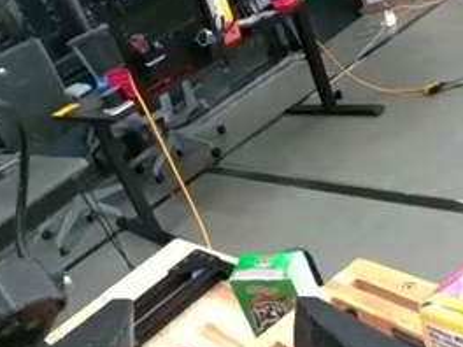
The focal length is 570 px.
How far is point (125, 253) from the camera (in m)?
2.976
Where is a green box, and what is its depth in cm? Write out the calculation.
Position in the image: (270, 277)
Opposite edges: (239, 300), (310, 265)
Apparent span = √((310 - 239)² + (300 - 265)²) = 79 px
Real span ≈ 8.1 cm
Depth = focal length × real span / apparent span = 570 × 8.1 / 79 = 58.4 cm
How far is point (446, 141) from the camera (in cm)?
262.3
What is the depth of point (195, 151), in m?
3.704
